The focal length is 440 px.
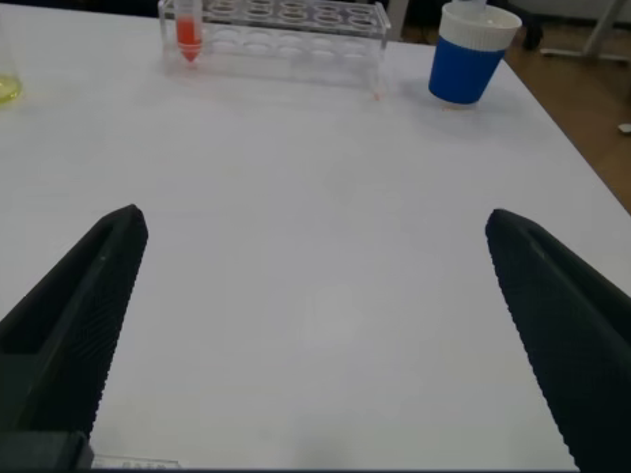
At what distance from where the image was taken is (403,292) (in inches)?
11.75

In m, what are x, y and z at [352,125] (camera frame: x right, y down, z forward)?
(0.037, -0.111, 0.447)

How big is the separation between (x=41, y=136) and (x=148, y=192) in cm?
12.8

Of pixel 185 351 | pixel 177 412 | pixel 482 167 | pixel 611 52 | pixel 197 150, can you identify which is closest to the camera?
pixel 177 412

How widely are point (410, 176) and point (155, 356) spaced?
0.262 m

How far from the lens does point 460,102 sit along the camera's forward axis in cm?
49.6

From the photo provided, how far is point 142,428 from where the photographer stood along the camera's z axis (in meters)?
0.211

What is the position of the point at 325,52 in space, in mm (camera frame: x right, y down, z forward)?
(11, -209, 505)

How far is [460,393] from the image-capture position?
251 mm

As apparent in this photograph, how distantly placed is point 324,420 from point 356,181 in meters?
0.210

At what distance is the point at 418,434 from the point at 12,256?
0.885ft

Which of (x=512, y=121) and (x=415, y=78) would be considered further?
(x=415, y=78)

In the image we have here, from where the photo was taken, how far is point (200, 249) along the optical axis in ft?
0.986

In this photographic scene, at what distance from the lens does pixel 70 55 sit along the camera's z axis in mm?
487

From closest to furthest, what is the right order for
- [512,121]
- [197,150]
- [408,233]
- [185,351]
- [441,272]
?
[185,351] < [441,272] < [408,233] < [197,150] < [512,121]

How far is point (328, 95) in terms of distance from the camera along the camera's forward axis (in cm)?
48.7

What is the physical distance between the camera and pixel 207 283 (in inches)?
11.06

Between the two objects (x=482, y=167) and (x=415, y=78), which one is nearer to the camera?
(x=482, y=167)

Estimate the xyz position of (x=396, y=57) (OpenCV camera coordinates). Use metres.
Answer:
(0.104, -0.232, 0.584)

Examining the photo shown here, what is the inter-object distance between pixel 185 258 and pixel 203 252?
13 millimetres

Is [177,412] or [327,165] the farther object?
[327,165]

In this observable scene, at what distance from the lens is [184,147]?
385 mm

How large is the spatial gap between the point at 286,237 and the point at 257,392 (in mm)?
120
